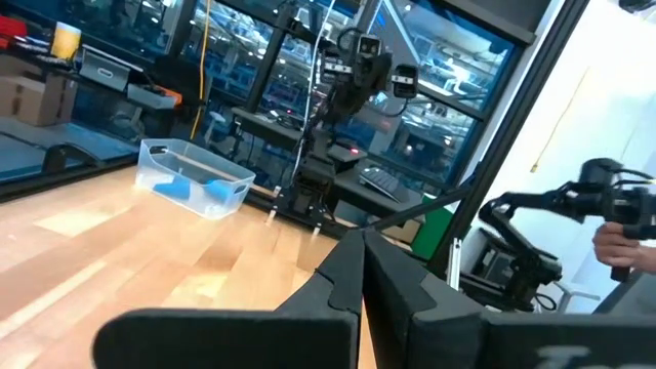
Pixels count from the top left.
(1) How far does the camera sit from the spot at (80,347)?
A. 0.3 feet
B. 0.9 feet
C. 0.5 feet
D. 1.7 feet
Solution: B. 0.9 feet
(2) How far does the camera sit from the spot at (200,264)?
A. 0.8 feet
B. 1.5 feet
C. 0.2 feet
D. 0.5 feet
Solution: B. 1.5 feet
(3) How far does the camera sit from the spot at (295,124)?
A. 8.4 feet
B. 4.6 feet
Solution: B. 4.6 feet
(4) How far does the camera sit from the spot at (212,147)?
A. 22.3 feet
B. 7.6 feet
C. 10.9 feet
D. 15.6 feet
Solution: C. 10.9 feet
